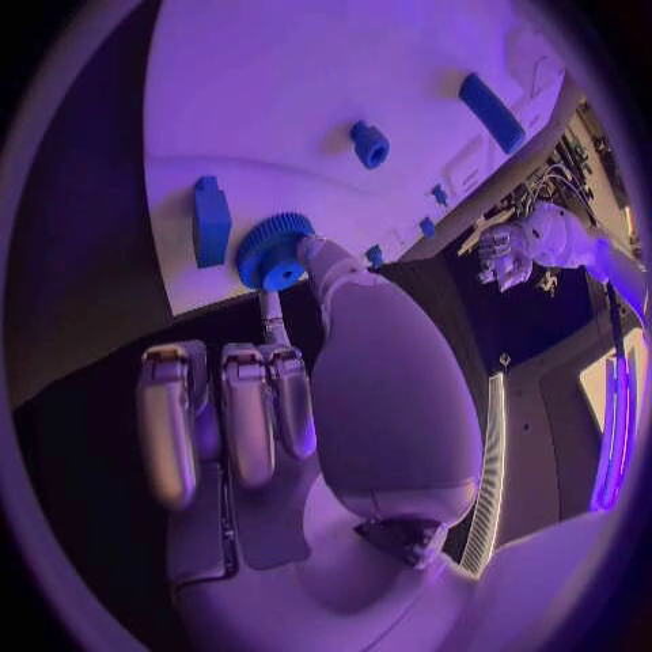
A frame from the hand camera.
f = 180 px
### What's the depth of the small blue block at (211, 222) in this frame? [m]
Close to 0.05 meters.

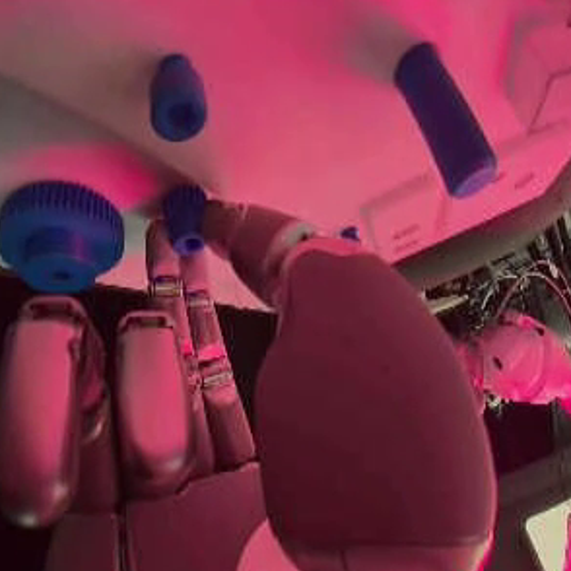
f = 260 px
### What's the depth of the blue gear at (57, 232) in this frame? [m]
Close to 0.08 meters.

